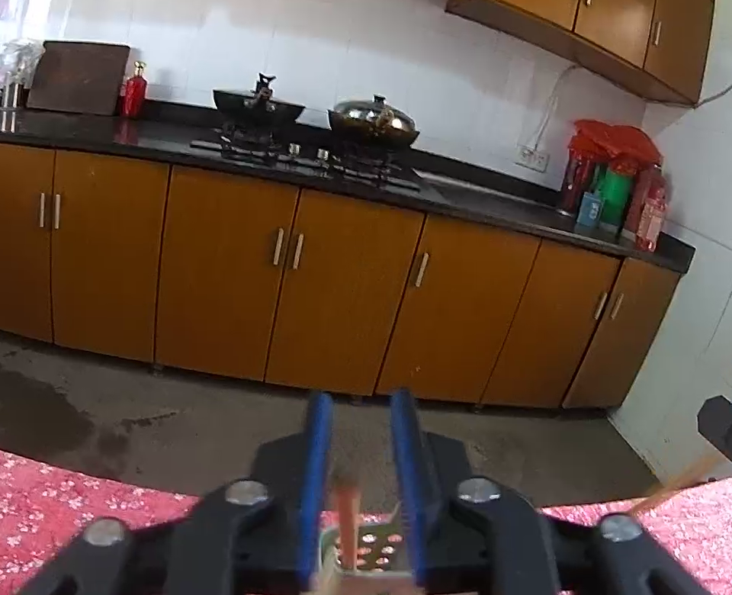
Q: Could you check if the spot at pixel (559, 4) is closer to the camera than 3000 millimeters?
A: yes
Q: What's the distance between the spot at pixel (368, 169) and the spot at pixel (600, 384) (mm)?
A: 1258 millimeters
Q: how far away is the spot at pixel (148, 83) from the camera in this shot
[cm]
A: 151.9 centimeters
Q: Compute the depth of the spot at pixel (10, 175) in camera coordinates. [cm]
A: 106.3 centimeters
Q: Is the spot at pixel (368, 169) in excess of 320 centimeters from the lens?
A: no
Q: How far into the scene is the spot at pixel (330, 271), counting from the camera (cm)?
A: 135.7 centimeters
